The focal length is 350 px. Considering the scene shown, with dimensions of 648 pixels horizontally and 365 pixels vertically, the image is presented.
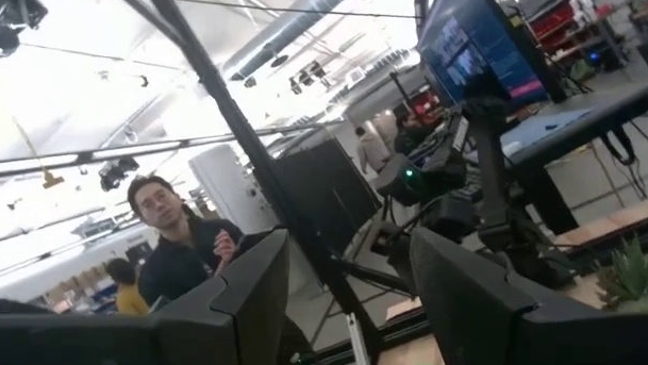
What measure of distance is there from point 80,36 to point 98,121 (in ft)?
3.575

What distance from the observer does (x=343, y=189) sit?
489.2 centimetres

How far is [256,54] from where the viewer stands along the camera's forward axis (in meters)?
3.577

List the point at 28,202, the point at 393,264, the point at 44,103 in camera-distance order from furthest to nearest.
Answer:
the point at 28,202, the point at 44,103, the point at 393,264

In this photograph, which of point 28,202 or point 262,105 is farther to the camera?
point 262,105

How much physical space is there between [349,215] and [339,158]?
2.785 ft

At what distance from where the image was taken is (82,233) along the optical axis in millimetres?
3937

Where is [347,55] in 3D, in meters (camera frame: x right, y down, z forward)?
(0.312, -1.681, 4.591)

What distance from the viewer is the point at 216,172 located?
406.6 centimetres

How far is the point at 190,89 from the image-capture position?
3.816 m

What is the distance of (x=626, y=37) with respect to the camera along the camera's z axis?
4250 millimetres

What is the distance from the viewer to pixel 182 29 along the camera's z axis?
0.708 meters

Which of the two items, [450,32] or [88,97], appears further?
[88,97]

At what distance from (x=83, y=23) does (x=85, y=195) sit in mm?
2306

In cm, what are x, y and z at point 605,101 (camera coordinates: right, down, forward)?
(80.3, -23.0, 98.8)

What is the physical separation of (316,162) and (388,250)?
14.286 ft

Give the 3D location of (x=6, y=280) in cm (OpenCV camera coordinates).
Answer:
(-325.8, 100.6, 347.8)

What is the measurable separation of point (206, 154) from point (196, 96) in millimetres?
681

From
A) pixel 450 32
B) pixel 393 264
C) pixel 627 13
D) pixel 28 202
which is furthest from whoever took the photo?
pixel 627 13

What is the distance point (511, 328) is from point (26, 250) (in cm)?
483.8

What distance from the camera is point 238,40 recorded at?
11.550 feet

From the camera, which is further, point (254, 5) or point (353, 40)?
point (353, 40)

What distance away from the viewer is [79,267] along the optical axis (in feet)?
12.574
